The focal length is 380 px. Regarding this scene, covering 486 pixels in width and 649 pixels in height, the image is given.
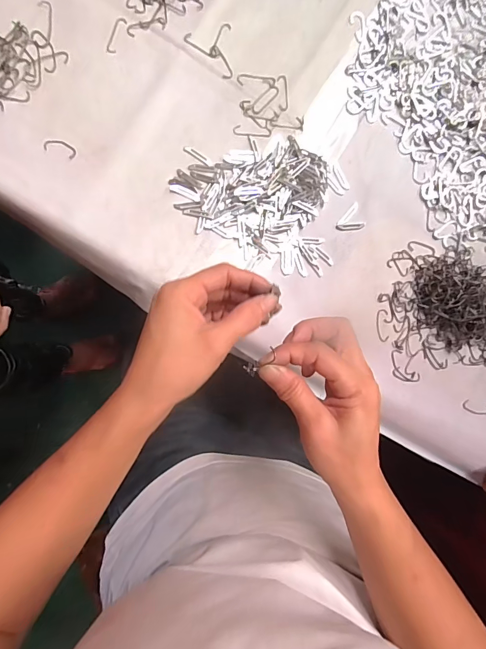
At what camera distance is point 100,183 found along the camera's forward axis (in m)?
0.405

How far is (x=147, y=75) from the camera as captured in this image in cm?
41.7

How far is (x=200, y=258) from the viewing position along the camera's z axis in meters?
0.418

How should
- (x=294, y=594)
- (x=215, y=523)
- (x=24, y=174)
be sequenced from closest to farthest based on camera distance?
(x=294, y=594), (x=215, y=523), (x=24, y=174)

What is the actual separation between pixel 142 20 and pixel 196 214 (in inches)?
8.88

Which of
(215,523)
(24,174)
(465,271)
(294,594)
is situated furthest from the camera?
(465,271)

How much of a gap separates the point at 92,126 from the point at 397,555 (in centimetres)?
48.1

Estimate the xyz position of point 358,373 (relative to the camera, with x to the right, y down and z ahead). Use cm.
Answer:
(7.6, 3.3, 24.9)

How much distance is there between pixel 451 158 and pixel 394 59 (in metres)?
0.137

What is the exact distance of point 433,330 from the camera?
17.51 inches

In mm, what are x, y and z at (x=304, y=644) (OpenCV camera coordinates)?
(33, 171, 201)

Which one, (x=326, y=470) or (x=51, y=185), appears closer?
(x=326, y=470)

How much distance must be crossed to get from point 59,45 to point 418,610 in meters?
0.613

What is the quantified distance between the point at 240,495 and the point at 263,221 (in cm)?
29.3

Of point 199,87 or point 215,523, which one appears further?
point 199,87

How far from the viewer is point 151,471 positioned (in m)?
0.453

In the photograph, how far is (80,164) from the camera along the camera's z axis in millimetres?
402

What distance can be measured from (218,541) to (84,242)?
12.68 inches

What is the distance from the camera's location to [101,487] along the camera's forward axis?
0.269 metres

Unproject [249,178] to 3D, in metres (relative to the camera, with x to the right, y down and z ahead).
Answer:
(0.007, -0.162, 0.419)

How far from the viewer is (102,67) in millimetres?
410

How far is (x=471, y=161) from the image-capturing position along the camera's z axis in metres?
0.460
